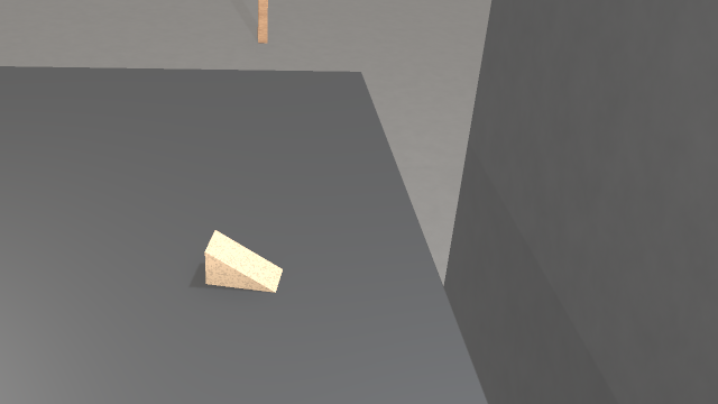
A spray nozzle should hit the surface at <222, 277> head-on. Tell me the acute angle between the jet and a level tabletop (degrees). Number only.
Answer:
0
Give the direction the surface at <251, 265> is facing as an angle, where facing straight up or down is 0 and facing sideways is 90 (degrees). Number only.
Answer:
29
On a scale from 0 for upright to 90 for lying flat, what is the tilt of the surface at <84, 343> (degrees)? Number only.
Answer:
90
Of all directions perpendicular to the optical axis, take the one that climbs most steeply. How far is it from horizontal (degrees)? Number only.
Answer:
58
